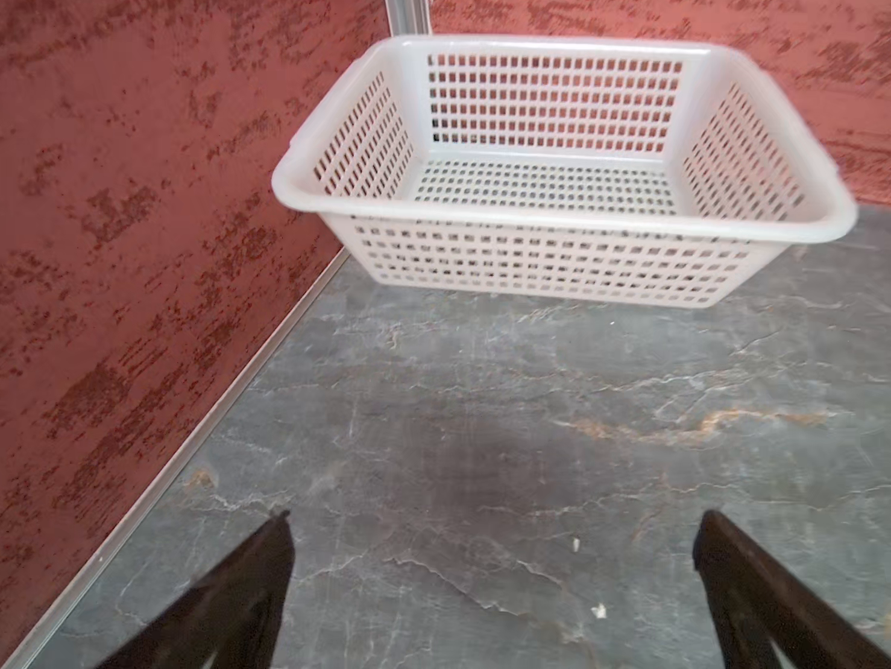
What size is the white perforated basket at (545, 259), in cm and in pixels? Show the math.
True size ≈ 34.7 cm
Edge pixels: (289, 148), (843, 185)
Size in the image = √((843 - 289)² + (185 - 148)²) = 555 px
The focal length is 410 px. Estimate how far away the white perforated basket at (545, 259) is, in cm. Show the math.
Distance from the camera = focal length × true size / size in the image = 410 × 34.7 / 555 = 25.6 cm
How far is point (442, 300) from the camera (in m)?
0.334
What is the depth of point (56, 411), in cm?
22.7
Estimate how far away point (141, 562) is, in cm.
21.8
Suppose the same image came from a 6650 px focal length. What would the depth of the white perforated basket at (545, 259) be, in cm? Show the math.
Distance from the camera = focal length × true size / size in the image = 6650 × 34.7 / 555 = 415.8 cm
